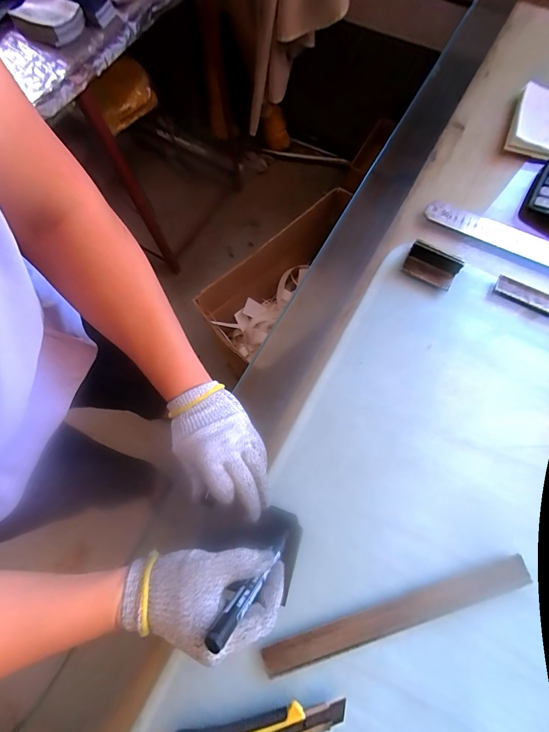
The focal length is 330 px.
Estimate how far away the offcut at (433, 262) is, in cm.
46.9
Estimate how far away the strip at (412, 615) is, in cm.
34.9
